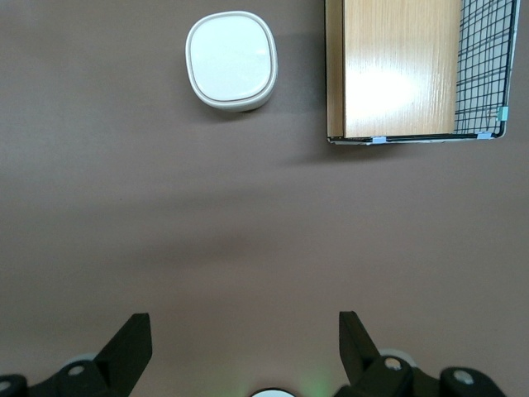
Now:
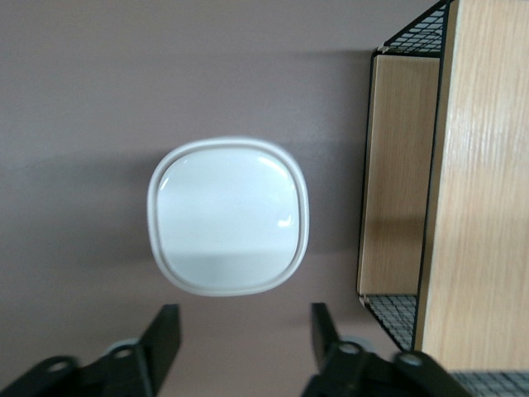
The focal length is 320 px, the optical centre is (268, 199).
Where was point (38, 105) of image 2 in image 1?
[111, 20]
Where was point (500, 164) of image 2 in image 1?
[378, 3]
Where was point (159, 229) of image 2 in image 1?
[192, 65]
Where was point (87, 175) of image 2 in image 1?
[143, 65]
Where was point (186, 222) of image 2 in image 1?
[206, 60]
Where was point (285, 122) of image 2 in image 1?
[269, 20]
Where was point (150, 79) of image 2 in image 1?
out of view
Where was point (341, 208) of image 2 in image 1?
[311, 79]
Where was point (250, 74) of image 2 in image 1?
out of view
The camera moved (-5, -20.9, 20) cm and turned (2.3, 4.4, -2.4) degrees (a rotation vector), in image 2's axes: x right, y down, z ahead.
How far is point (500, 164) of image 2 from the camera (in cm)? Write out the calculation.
Match in image 1: (378, 3)
Lens distortion: small
Corrected for the turn = (378, 3) rotated by (-2.3, -4.4, 2.4) degrees = (356, 29)
Shift in x = 356 - 500 = -144 px
Pixels from centre = 356 - 268 = 88 px
Depth = (focal length · move right - pixels from centre · move ahead) / shift = (320 · (-5) - 88 · 20) / (-144) = (-1600 - 1760) / (-144) = -3360 / (-144) = 23.3 cm
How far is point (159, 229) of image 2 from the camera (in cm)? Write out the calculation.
Match in image 1: (192, 65)
Lens distortion: small
Corrected for the turn = (192, 65) rotated by (-2.3, -4.4, 2.4) degrees = (172, 74)
Shift in y = 74 - 229 = -155 px
Pixels from centre = 74 - 199 = -125 px
Depth = (focal length · move down - pixels from centre · move ahead) / shift = (320 · (-20.9) - (-125) · 20) / (-155) = (-6688 - (-2500)) / (-155) = -4188 / (-155) = 27.0 cm
